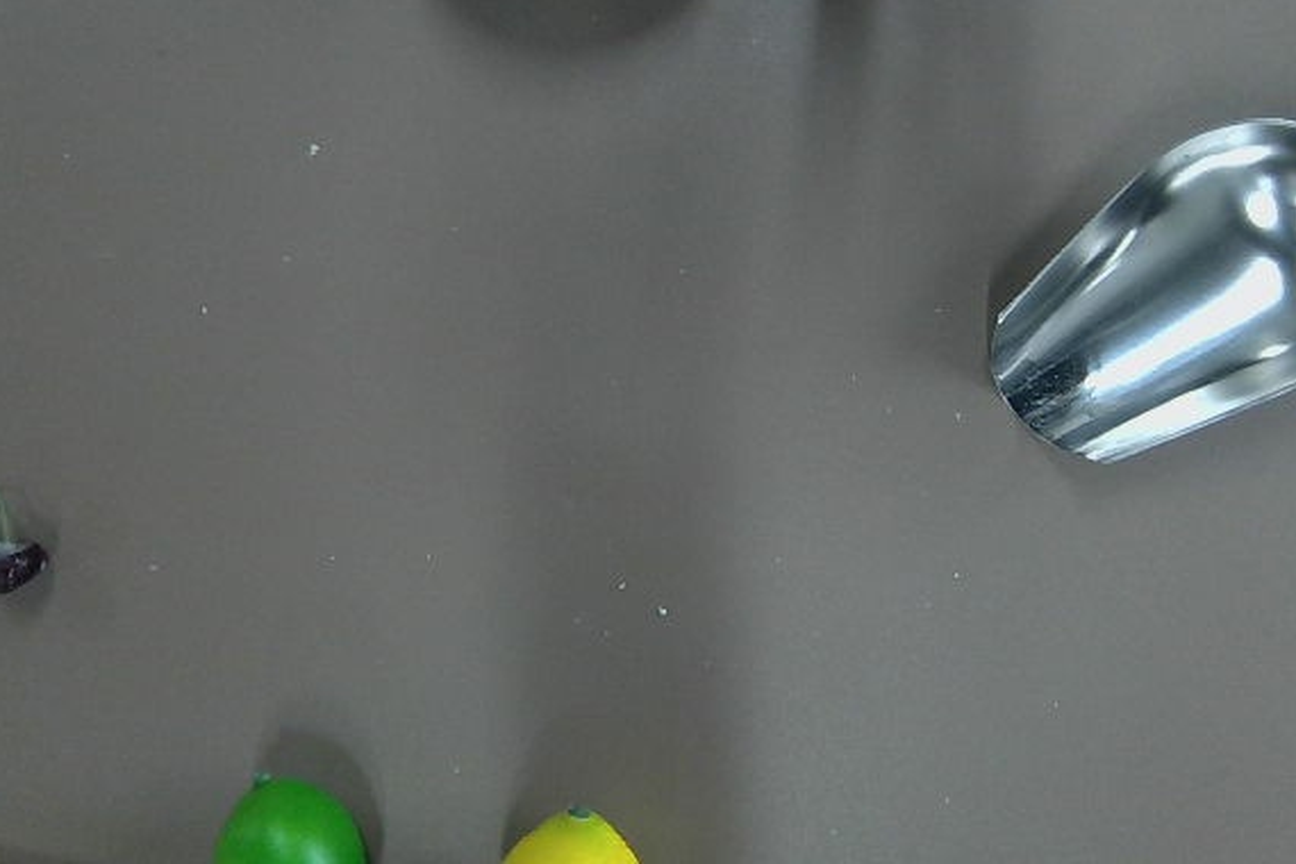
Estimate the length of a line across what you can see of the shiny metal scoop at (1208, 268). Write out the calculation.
True size ≈ 9.6 cm
Opposite edges: (1162, 159), (1264, 400)
Size in the image = √((1264 - 1162)² + (400 - 159)²) = 262 px
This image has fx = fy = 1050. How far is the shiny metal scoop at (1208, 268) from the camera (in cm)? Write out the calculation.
Distance = focal length × true size / size in the image = 1050 × 9.6 / 262 = 38.5 cm
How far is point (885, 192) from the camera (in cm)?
43.4
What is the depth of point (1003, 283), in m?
0.43
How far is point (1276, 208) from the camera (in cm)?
38.8
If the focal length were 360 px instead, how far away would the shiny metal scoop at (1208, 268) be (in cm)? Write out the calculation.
Distance = focal length × true size / size in the image = 360 × 9.6 / 262 = 13.2 cm
